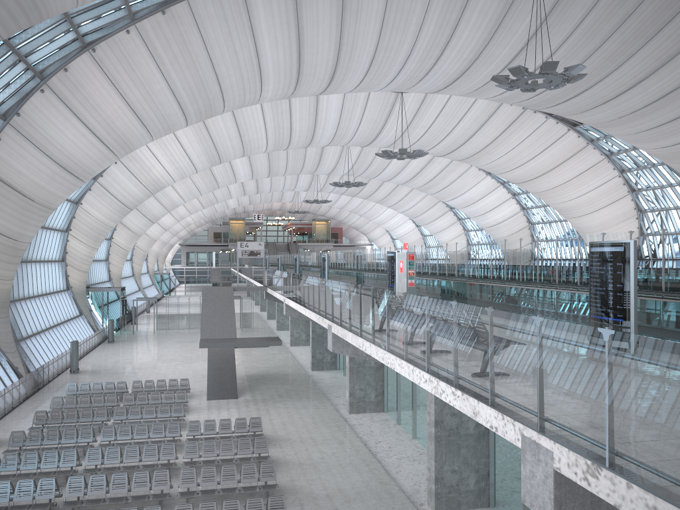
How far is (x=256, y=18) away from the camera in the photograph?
25983 millimetres

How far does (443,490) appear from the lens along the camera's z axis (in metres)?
15.5

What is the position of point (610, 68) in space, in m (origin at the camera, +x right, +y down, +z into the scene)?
(14.79, -10.22, 32.19)

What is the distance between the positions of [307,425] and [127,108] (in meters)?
16.6

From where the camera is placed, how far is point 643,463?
407 cm

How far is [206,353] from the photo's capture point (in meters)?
40.9

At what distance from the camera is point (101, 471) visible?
1712 cm

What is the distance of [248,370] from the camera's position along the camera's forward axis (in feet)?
113

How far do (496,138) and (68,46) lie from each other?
36.2m

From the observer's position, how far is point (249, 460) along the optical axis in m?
18.0

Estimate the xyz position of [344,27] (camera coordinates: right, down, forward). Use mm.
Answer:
(235, -10718, 27751)

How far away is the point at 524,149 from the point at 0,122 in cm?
4041

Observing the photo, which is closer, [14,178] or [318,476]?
[318,476]

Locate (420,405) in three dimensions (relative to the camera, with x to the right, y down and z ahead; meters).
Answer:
(2.89, 5.42, 21.24)

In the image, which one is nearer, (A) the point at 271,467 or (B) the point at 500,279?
(A) the point at 271,467

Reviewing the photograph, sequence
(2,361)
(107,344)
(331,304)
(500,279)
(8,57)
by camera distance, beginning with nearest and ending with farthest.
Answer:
1. (331,304)
2. (500,279)
3. (8,57)
4. (2,361)
5. (107,344)

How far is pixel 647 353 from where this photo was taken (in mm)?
4027

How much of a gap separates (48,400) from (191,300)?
25135 mm

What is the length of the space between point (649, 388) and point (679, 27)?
1262 inches

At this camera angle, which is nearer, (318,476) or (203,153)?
(318,476)

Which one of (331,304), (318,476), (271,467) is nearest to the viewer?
(331,304)

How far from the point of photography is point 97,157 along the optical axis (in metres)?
29.3

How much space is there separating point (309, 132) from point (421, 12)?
849 inches
